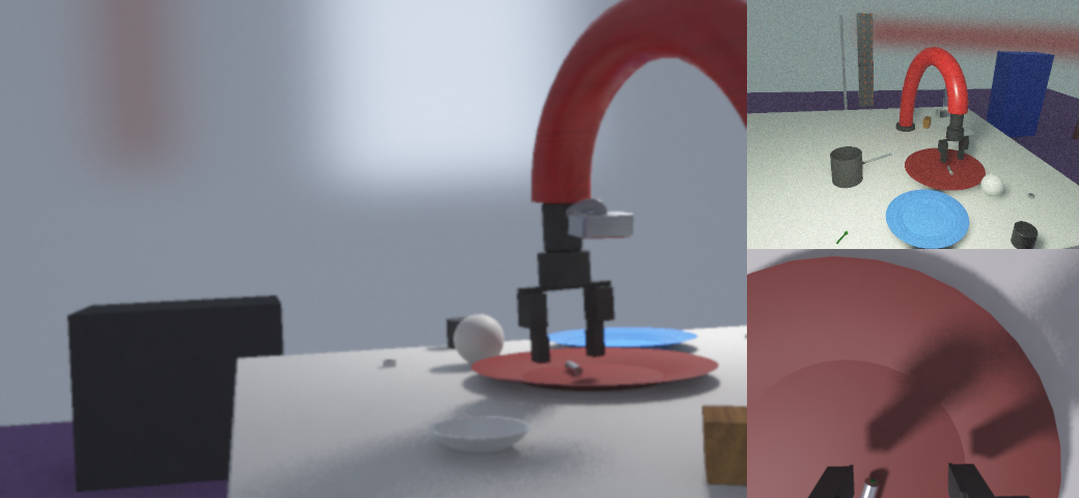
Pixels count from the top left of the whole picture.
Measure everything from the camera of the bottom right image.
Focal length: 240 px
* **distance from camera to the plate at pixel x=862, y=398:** 15.4 cm.
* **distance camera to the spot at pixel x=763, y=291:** 13.5 cm.
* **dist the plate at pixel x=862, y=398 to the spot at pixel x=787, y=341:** 5.6 cm.
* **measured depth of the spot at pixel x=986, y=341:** 14.2 cm.
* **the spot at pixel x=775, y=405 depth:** 15.2 cm.
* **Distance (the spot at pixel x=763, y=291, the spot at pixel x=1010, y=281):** 14.5 cm.
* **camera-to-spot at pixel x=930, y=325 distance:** 14.2 cm.
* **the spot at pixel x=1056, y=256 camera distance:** 15.3 cm.
